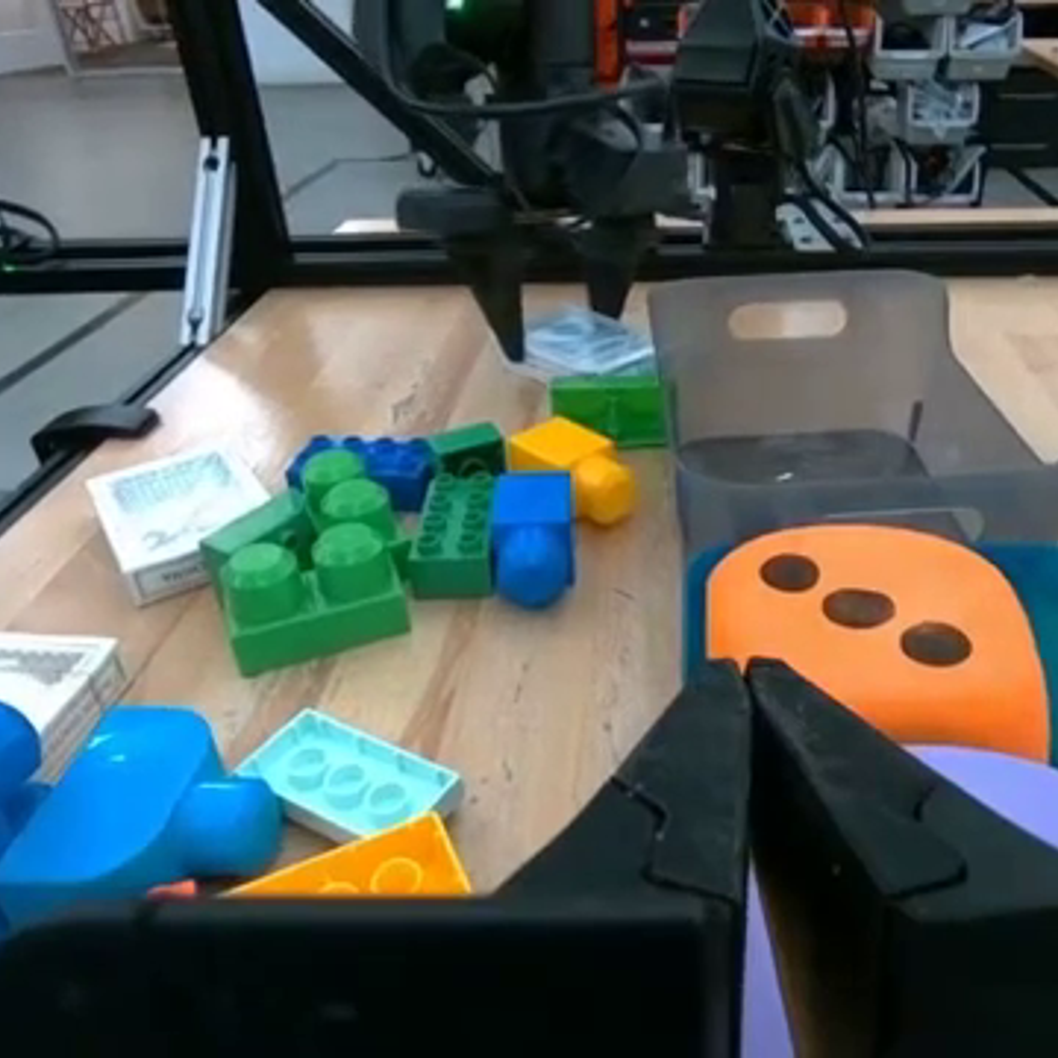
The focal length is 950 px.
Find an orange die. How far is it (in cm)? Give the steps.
Location: (886, 612)
Endpoints: (705, 609), (1035, 653)
Span in pixels = sqrt((1035 - 705)^2 + (653 - 609)^2) = 333 px
Actual span ≈ 7.8 cm
Depth = focal length * actual span / span in pixels = 950 * 7.8 / 333 = 22.3 cm
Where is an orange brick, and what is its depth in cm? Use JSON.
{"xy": [395, 865], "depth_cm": 24.7}
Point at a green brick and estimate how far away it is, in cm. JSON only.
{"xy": [448, 562], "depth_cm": 37.0}
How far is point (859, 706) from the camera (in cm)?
20.9
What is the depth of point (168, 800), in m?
0.256
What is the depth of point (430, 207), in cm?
49.6
